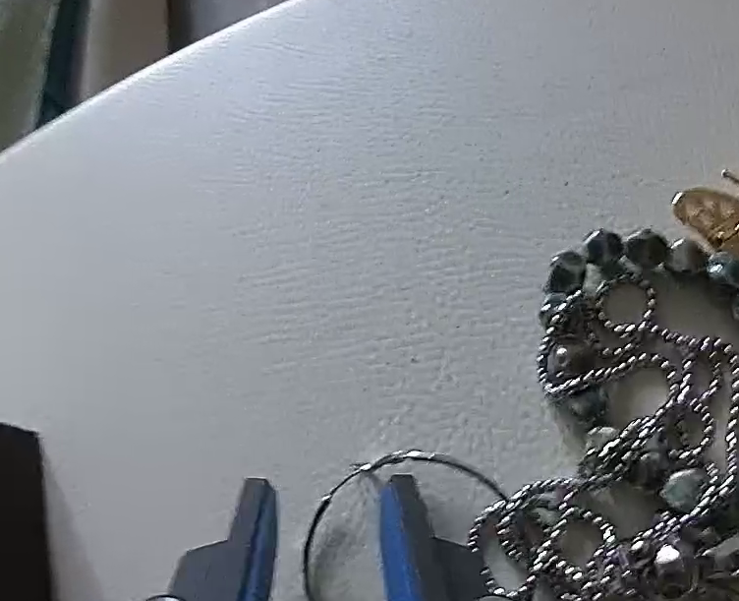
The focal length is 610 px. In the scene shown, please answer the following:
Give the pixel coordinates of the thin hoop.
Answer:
(361, 582)

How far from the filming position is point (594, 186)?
13.4 cm

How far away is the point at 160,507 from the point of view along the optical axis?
0.137 metres

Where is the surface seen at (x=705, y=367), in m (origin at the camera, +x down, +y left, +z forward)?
(0.013, -0.071, 0.114)

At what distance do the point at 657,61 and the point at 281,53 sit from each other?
110mm

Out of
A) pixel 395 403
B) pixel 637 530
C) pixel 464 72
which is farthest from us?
pixel 464 72

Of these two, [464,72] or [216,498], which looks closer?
[216,498]

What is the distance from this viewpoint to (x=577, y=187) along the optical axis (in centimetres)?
13.5

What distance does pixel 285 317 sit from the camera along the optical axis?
14.5cm

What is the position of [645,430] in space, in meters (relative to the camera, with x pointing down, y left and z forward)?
(0.025, -0.056, 0.112)

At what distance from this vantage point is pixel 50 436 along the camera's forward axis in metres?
0.153

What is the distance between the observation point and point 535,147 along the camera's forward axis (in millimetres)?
141

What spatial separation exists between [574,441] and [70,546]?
5.12 inches

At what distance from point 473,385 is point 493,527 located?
3.0 cm

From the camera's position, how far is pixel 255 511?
101 mm

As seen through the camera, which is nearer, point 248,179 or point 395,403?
point 395,403

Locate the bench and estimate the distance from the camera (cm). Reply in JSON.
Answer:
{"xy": [321, 159], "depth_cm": 15.7}

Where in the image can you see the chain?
[636, 454]

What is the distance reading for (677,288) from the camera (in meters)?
0.120

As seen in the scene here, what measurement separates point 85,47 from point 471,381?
0.549 m
